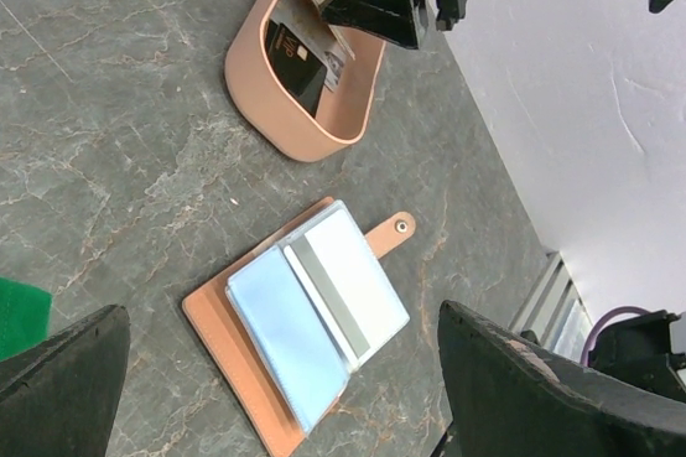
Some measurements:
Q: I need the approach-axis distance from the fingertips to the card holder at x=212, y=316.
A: 7.0 centimetres
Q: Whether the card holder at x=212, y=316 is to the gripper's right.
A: no
